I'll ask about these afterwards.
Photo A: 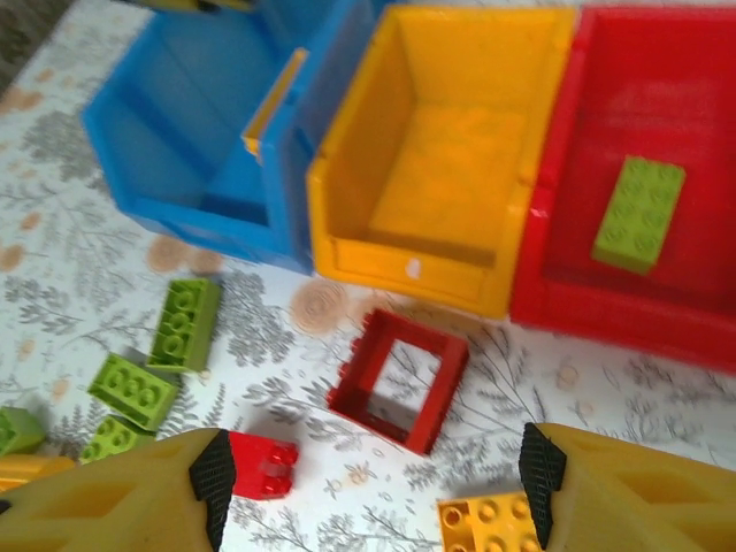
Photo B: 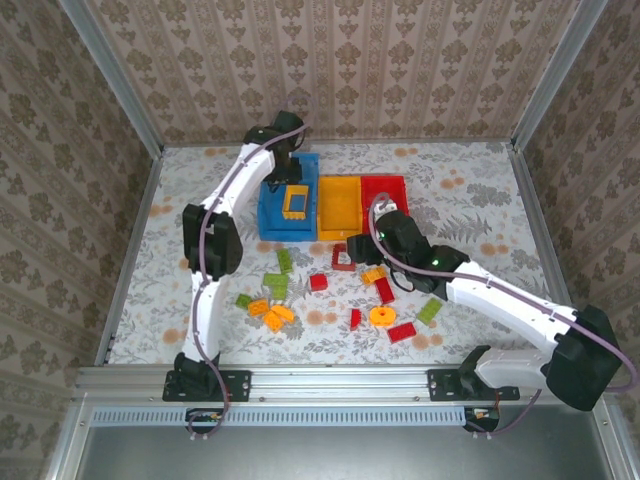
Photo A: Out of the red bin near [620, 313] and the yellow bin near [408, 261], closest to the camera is the red bin.
